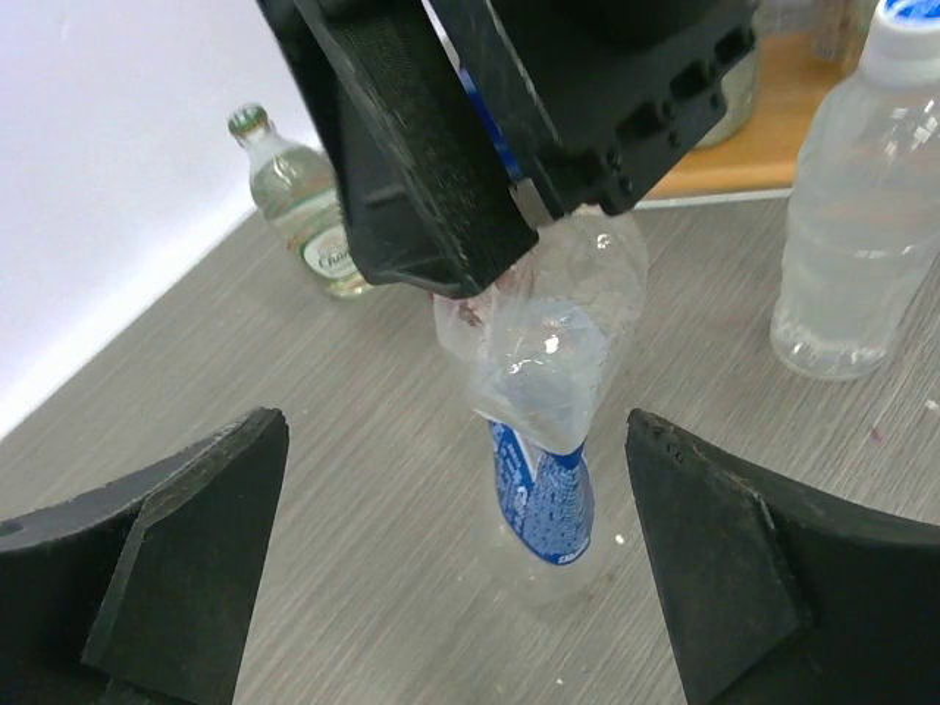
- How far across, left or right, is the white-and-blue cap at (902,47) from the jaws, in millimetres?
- Right: 148 millimetres
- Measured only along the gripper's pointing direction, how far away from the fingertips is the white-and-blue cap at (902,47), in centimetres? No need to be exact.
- Around 12 centimetres
